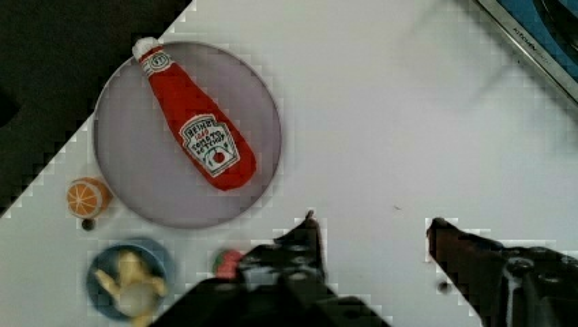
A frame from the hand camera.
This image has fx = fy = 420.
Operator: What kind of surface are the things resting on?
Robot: They are on a plain white surface, like a tabletop.
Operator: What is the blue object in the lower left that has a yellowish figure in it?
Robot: It is a small blue bowl.
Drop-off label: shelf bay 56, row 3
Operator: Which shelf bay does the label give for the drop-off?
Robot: The label gives shelf bay 56.
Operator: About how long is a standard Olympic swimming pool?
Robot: An Olympic swimming pool is 50 metres long.
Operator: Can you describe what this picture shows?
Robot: A view from above of a white surface with a red ketchup bottle on a round greyish plate, a small orange-slice item, a blue bowl holding a yellowish figure, and dark gripper fingers at the bottom.
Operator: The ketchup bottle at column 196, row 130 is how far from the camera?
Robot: 533 mm
